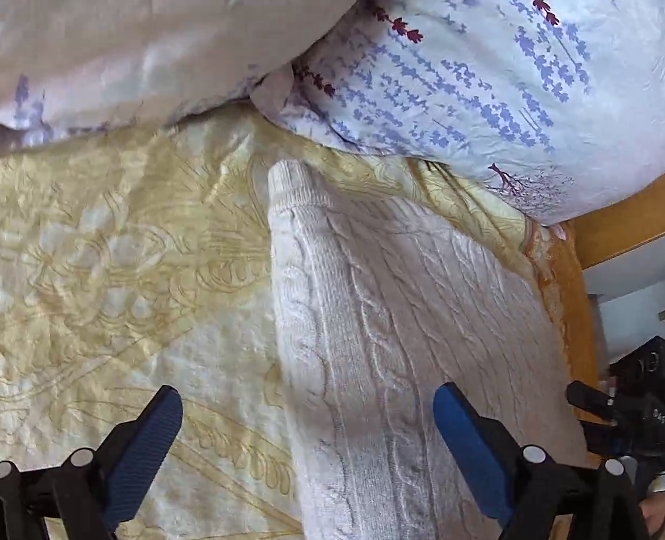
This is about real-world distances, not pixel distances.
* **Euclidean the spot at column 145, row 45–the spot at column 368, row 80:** 5.4 inches
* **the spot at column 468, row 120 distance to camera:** 7.9 inches
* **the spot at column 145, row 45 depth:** 3.4 inches
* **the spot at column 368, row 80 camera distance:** 7.2 inches
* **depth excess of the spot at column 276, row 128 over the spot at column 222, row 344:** 2.3 inches
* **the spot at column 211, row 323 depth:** 4.4 inches
